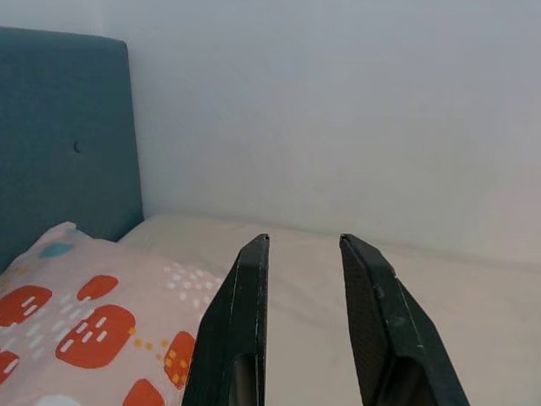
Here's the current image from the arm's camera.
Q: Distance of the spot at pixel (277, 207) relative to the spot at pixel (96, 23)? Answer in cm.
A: 61.7cm
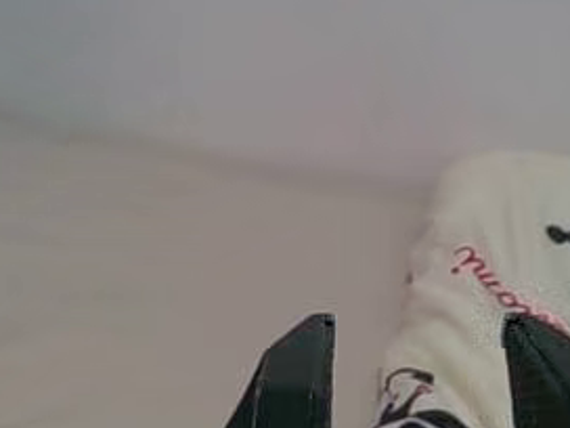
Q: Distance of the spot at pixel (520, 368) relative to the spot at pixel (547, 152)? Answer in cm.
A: 79.4cm
